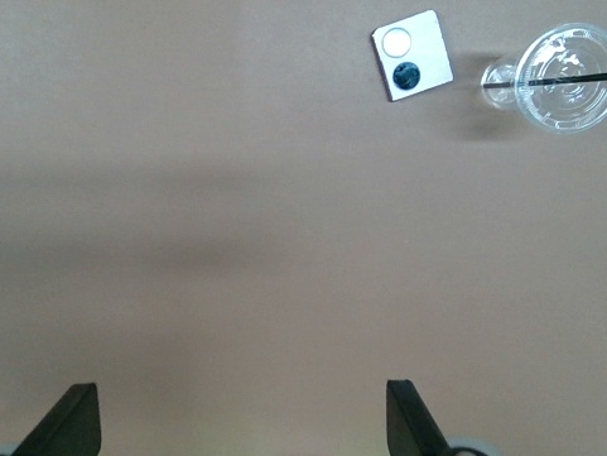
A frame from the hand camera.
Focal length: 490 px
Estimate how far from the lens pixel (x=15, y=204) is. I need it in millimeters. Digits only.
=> 618
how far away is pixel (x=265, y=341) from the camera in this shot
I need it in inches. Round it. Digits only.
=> 26
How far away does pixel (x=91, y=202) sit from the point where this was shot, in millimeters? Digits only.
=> 618
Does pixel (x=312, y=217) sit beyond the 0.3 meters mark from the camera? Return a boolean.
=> True
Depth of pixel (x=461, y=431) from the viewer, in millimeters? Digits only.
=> 701
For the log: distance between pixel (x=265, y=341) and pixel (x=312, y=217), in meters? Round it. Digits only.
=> 0.18
